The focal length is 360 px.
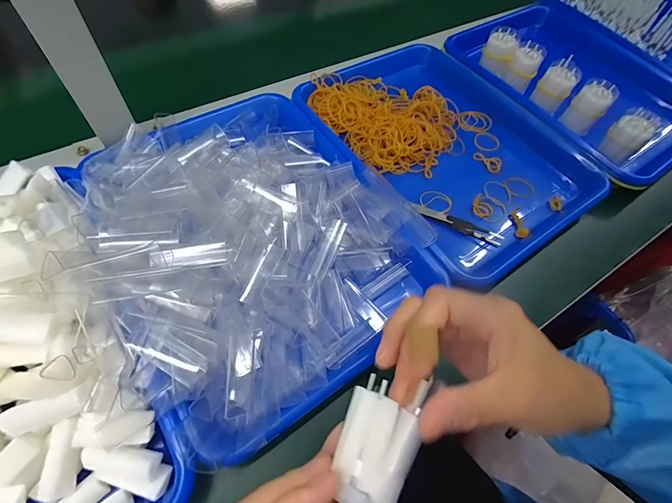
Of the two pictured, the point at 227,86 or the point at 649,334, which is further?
the point at 227,86

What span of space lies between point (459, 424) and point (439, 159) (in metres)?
0.32

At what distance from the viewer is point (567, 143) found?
0.43 metres

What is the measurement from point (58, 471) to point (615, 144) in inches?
23.72

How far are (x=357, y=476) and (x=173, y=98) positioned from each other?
1199mm

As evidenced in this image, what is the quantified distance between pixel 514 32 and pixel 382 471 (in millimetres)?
529

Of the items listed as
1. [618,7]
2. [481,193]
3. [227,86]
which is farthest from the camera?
[227,86]

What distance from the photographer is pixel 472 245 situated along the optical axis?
1.264 feet

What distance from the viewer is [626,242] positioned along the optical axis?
422mm

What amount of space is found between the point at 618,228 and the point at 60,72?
608 mm

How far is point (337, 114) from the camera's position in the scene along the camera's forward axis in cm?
42.6

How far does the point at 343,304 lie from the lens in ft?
1.05

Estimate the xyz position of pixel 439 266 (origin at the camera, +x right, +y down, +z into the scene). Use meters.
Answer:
(0.098, 0.013, 0.338)

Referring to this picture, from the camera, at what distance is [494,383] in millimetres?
205

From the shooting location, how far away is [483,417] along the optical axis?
0.645 ft

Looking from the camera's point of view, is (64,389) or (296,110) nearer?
(64,389)

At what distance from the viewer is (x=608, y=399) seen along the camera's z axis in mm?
220

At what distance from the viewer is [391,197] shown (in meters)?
0.35

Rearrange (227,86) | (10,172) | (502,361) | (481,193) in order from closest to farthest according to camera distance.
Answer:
(502,361) → (10,172) → (481,193) → (227,86)

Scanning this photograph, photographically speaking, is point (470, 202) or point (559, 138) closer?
point (470, 202)

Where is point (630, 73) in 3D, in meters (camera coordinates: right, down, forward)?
(0.450, -0.273, 0.534)

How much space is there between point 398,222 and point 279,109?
0.690 feet

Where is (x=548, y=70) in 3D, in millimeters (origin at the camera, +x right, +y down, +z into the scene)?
(264, -225, 432)
